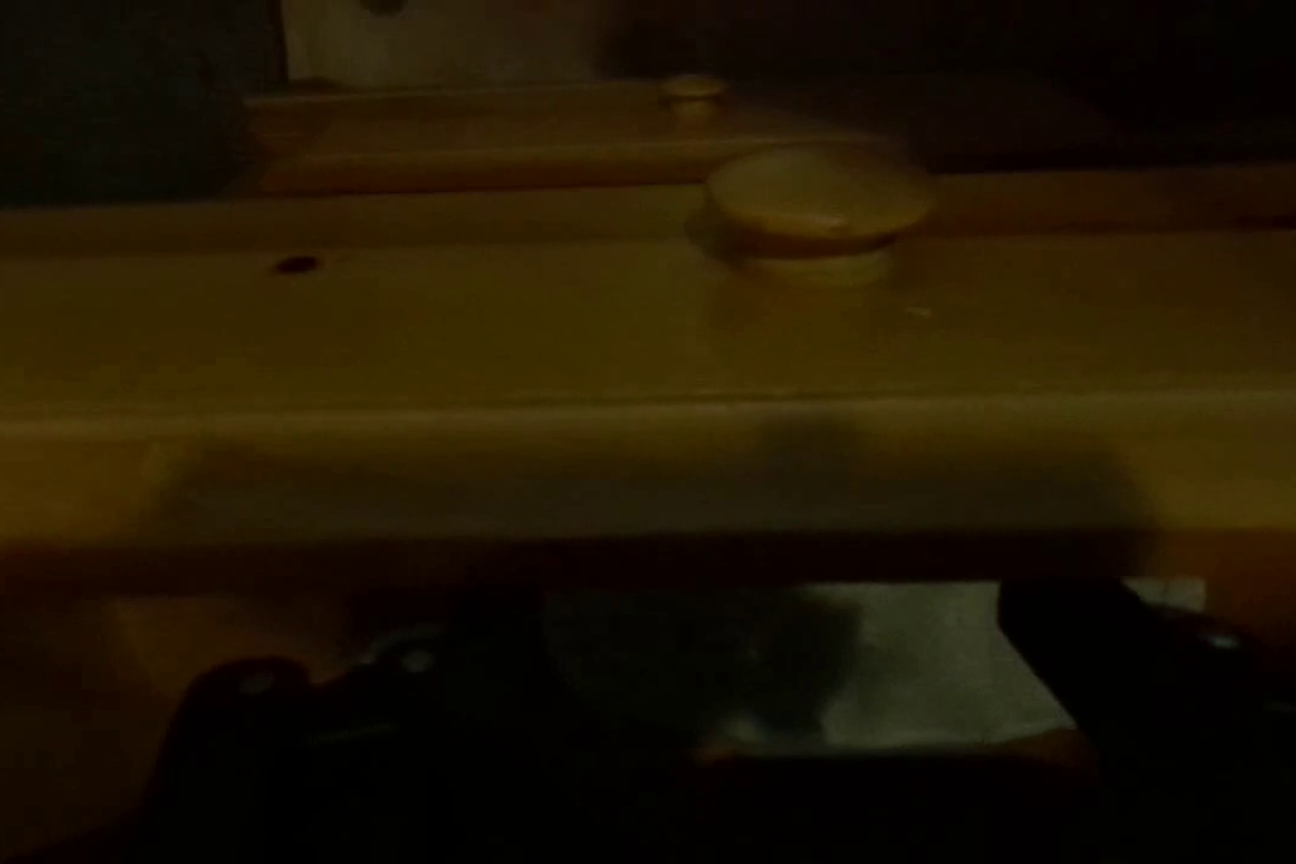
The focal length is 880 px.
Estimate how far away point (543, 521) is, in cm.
11.9
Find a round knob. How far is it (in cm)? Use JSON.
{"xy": [693, 91], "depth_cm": 56.8}
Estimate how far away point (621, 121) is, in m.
0.563
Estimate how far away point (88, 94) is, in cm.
78.3
